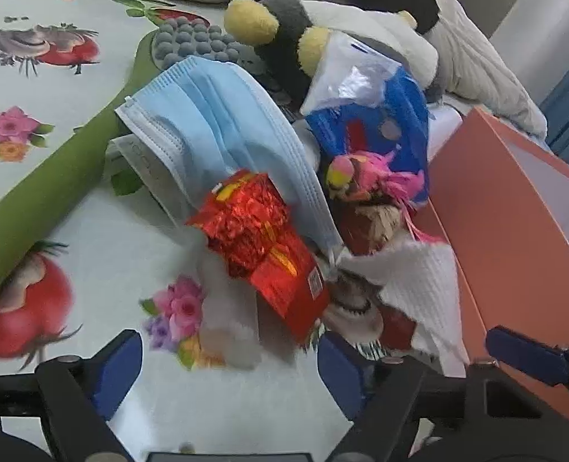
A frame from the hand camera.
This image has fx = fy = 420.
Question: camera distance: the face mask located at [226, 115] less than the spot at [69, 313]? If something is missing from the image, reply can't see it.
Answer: No

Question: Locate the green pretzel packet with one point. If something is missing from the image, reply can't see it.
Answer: can't see it

